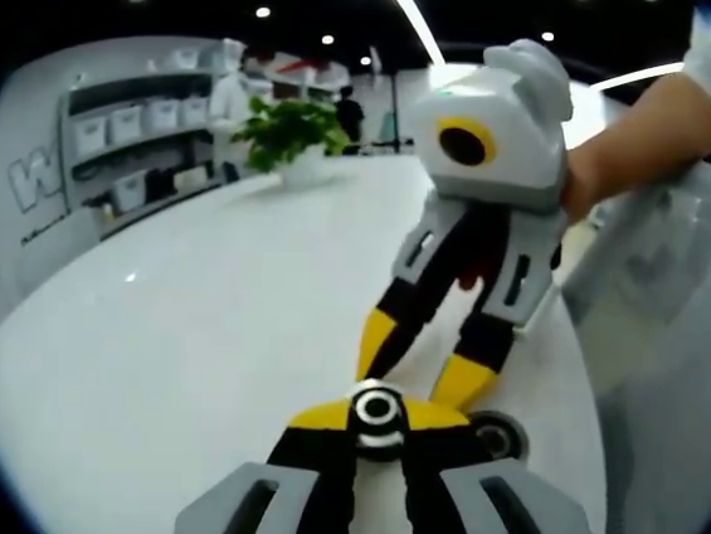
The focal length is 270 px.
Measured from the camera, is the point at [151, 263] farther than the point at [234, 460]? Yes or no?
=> yes
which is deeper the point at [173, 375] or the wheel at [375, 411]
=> the point at [173, 375]
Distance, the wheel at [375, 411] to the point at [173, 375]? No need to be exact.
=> 16 cm
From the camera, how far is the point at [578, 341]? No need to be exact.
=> 15 cm
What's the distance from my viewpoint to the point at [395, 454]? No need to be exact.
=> 10 cm
